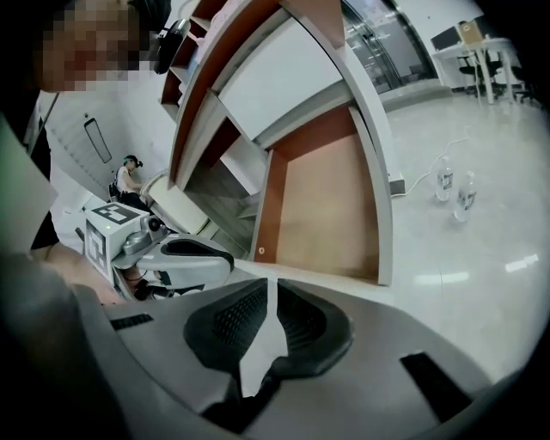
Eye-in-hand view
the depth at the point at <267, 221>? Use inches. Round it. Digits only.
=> 9
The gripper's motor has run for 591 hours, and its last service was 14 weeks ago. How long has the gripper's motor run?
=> The gripper's motor has run for 591 hours.
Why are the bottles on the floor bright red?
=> They aren't red; they're clear.
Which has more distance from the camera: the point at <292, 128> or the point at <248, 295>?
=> point at <292, 128>
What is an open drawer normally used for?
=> Storing things
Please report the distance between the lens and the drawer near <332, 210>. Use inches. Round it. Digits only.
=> 8
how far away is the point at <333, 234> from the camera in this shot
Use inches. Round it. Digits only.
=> 7
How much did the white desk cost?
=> I can't tell the desk's price from the photo.
